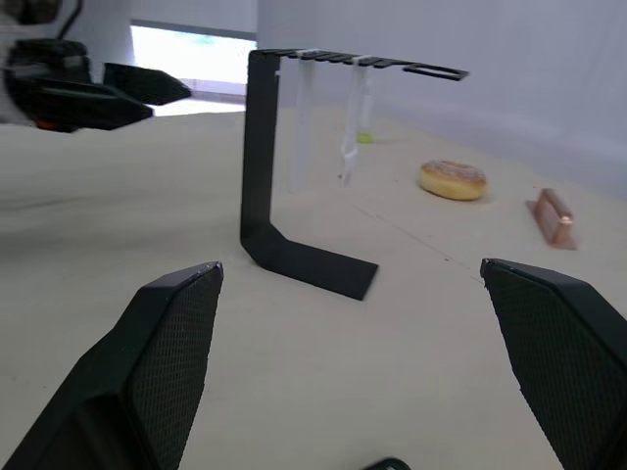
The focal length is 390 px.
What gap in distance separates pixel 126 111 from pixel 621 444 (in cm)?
28.7

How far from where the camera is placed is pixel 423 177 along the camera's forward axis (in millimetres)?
540

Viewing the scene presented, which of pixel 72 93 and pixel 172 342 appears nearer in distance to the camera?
pixel 172 342

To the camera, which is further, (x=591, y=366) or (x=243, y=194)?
(x=243, y=194)

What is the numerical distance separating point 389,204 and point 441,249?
0.112 m

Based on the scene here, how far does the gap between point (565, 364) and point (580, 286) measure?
0.016m

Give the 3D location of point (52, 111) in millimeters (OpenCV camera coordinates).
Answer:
(-171, -80, 252)

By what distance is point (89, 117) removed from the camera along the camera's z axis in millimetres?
257

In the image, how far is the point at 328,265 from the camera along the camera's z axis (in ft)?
1.127

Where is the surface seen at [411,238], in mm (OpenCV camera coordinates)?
(106, 6, 408)

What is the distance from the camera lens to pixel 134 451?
61mm

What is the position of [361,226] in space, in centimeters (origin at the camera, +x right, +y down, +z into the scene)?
(5.4, -0.7, 42.3)

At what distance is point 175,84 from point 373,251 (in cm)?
22.9

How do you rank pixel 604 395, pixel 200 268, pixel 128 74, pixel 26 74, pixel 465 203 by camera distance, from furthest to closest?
pixel 465 203 → pixel 128 74 → pixel 26 74 → pixel 200 268 → pixel 604 395

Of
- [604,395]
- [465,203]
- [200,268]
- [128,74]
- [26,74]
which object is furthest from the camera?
[465,203]

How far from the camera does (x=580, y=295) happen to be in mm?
72

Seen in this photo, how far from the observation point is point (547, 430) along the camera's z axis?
0.245ft

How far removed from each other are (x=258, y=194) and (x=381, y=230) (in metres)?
0.153

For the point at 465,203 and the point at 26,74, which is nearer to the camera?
the point at 26,74

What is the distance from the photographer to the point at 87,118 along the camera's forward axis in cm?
25.8

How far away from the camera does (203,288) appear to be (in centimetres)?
8.7

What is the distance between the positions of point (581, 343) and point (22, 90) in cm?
31.2

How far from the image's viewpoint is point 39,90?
9.59 inches
